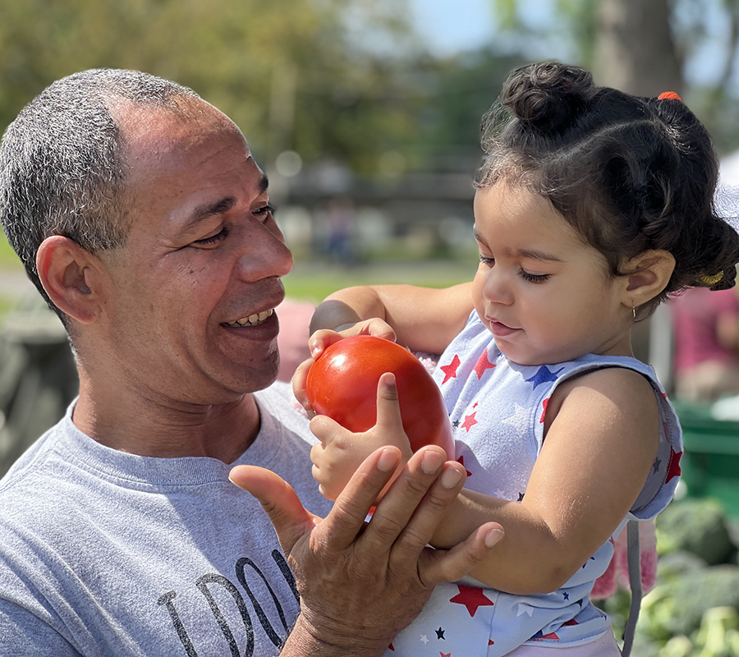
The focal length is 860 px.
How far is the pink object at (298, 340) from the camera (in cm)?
295.9
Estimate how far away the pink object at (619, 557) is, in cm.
271.1
